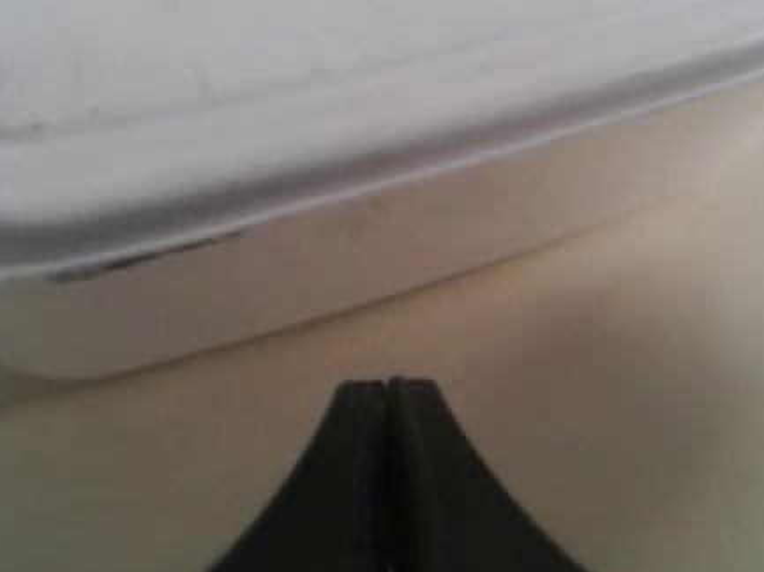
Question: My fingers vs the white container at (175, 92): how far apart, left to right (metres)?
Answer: Something like 0.028 m left.

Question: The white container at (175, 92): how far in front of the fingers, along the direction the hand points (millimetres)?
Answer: 10 mm in the pointing direction.

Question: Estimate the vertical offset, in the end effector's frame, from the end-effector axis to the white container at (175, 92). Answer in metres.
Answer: Go 0.047 m up.

